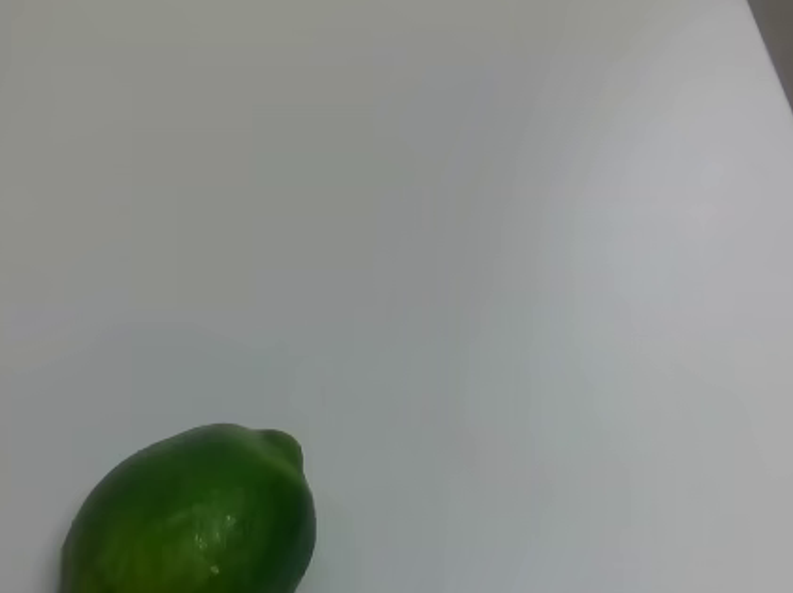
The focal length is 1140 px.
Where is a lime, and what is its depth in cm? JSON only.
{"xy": [189, 544], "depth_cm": 33.5}
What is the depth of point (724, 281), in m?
0.469
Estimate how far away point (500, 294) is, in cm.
46.4
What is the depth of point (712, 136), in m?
0.513
